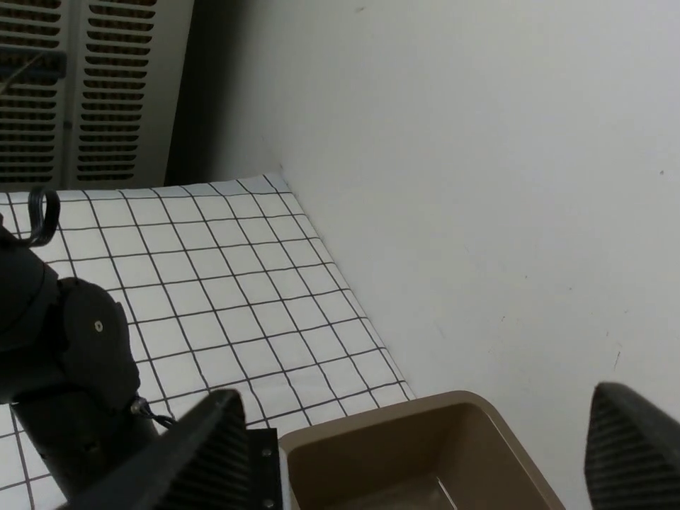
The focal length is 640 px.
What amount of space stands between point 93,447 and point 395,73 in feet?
1.628

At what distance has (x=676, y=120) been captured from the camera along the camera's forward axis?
42.5cm

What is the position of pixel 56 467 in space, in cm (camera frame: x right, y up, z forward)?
(-14.1, -10.7, 33.6)

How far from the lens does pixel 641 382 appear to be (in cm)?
46.6

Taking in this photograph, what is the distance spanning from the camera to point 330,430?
52.4 cm

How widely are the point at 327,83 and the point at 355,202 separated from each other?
0.159 meters

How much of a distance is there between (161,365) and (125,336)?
0.283m

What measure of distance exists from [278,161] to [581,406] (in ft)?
1.916

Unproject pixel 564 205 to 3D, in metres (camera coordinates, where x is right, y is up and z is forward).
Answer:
(0.183, 0.040, 0.513)

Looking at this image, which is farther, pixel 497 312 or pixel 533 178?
pixel 497 312

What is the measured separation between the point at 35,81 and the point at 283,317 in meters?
0.450

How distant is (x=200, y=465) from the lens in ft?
0.307

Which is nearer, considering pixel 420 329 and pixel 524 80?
pixel 524 80

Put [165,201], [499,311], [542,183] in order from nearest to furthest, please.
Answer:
[542,183]
[499,311]
[165,201]

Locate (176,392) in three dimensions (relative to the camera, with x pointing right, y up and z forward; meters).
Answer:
(-0.153, -0.130, 0.621)

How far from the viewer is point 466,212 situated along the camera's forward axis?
61.4 cm

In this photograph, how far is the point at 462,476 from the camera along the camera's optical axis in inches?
24.05

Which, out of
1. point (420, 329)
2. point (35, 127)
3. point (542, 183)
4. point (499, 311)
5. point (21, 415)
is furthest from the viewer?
point (35, 127)

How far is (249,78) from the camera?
101.1 cm

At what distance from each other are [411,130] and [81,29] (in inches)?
18.21

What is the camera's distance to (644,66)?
1.449ft

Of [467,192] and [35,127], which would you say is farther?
[35,127]

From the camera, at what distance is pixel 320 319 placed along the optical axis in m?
0.754
